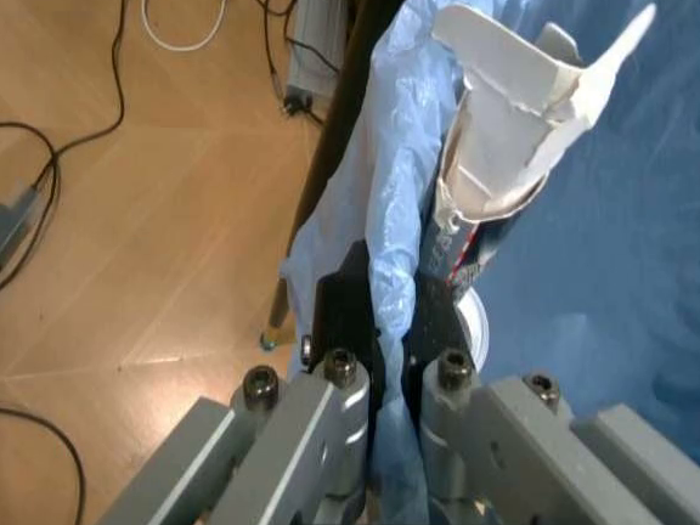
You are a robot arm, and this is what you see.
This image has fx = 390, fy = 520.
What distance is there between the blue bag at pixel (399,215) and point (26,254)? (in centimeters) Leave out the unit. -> 91.9
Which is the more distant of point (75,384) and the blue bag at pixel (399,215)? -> point (75,384)
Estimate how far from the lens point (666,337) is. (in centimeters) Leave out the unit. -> 21.9
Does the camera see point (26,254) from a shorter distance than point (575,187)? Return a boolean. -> false
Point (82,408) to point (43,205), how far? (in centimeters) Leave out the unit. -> 32.5
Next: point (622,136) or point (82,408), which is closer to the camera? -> point (622,136)
